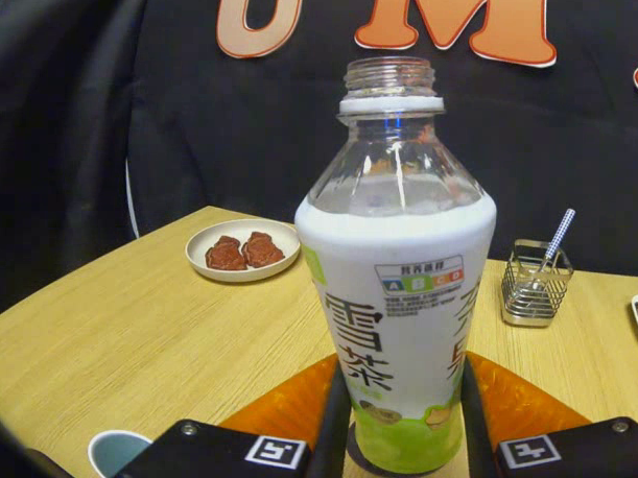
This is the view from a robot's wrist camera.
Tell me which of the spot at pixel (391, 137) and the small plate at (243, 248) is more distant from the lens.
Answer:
Depth comparison of the spot at pixel (391, 137) and the small plate at (243, 248): the farther is the small plate at (243, 248).
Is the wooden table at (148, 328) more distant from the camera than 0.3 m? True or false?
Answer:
True.
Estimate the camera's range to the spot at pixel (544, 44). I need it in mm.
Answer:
From where the picture was taken, the spot at pixel (544, 44) is about 366 mm away.
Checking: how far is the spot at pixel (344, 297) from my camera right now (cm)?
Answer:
The spot at pixel (344, 297) appears at a camera distance of 9.1 cm.
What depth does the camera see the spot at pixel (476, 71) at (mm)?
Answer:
From the viewpoint of this photo, the spot at pixel (476, 71) is 447 mm away.
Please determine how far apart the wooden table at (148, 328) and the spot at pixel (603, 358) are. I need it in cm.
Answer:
The real-world distance between the wooden table at (148, 328) and the spot at pixel (603, 358) is approximately 56.1 cm.
